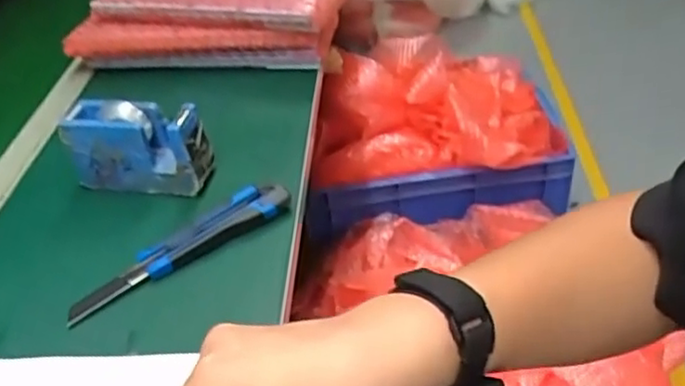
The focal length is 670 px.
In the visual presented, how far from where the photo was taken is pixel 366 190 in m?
1.245

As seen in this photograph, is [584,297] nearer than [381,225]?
Yes

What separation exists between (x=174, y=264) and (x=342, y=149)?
691 mm

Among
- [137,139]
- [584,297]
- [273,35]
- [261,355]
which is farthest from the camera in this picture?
[273,35]

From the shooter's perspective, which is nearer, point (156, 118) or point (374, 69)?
point (156, 118)

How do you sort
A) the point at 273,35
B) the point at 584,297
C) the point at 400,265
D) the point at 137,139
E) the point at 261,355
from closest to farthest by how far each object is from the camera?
the point at 261,355 < the point at 584,297 < the point at 137,139 < the point at 273,35 < the point at 400,265

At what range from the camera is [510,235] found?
3.910 ft

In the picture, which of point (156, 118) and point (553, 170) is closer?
point (156, 118)

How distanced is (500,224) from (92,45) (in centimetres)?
73.3

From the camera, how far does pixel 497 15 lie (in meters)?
2.688

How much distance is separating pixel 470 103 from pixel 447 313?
3.319 ft

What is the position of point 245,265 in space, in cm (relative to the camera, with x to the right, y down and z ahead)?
(-8.7, 6.6, 60.1)

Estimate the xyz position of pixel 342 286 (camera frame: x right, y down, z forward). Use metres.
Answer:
(0.001, 0.160, 1.143)

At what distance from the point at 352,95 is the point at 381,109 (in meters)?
0.077

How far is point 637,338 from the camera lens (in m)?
0.400

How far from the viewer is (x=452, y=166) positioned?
1.240 m

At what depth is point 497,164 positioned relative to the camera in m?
1.213

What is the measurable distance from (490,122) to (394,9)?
1194 mm

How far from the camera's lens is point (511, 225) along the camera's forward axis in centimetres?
118.8

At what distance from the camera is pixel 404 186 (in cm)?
125.3

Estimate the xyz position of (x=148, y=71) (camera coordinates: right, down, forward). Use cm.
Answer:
(-25.0, -15.6, 86.2)

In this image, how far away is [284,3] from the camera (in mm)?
799

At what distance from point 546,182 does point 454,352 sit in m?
1.041
